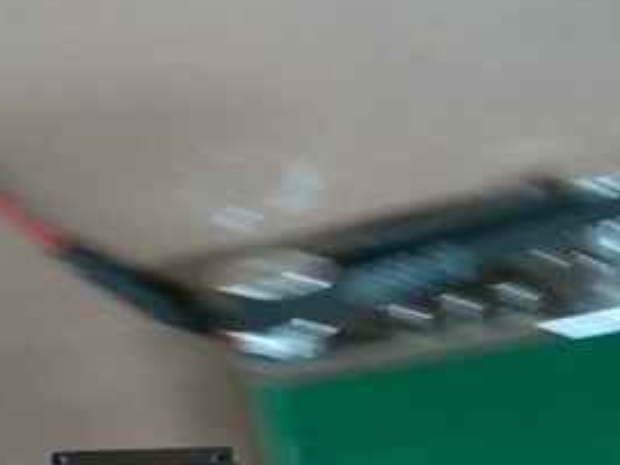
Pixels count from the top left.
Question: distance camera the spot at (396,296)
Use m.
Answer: 0.240 m, roughly.

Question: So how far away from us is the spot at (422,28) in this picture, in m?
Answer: It's about 0.281 m away.

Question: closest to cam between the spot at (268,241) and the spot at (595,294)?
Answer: The spot at (595,294).

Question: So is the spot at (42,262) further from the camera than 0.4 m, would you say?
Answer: no

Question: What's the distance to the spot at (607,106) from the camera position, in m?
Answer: The depth is 0.296 m.

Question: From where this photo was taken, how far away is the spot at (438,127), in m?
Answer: About 0.291 m.

